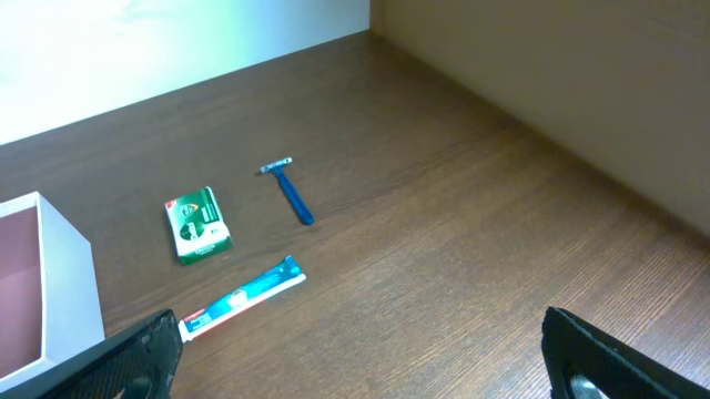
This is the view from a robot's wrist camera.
Query: If this photo were flipped top-to-bottom, on which side of centre would the green packet located at <201, 233> be: right or left?
A. right
B. left
Result: B.
Query: Should the camera swing left or right to carry the green packet located at <201, 233> away from the centre of the view?
A. right
B. left
Result: A.
